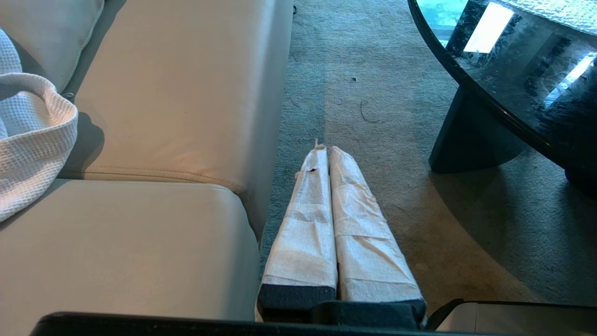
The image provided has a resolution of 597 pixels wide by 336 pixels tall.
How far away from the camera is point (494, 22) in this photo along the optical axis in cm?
47.1

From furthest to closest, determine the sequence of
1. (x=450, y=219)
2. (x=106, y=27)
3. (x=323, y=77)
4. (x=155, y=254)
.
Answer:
1. (x=323, y=77)
2. (x=450, y=219)
3. (x=106, y=27)
4. (x=155, y=254)

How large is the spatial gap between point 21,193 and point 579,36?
75.9 cm

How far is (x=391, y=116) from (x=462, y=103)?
36.4 cm

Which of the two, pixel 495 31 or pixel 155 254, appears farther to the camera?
pixel 495 31

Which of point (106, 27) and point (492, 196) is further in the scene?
point (492, 196)

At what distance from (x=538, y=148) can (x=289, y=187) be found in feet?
1.805

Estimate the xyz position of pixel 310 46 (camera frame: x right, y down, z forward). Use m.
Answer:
(0.049, -0.486, 1.138)

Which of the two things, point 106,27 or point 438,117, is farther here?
point 438,117

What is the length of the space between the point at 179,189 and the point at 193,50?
0.222 metres

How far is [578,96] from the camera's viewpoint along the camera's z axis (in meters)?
0.389

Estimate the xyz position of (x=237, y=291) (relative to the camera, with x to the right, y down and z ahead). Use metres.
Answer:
(-0.062, 0.119, 0.310)

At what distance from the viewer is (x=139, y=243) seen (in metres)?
0.299

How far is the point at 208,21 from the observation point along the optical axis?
18.48 inches

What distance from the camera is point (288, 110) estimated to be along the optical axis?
0.965m

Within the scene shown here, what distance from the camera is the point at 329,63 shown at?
1086 mm

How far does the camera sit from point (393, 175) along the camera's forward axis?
841mm

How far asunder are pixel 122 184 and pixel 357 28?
1.121 metres

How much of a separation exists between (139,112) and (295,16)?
1.047 meters

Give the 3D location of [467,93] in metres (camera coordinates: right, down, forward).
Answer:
(0.237, -0.115, 0.418)

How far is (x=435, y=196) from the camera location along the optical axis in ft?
2.648

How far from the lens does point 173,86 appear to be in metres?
0.403

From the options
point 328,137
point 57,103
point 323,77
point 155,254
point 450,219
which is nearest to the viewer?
point 155,254
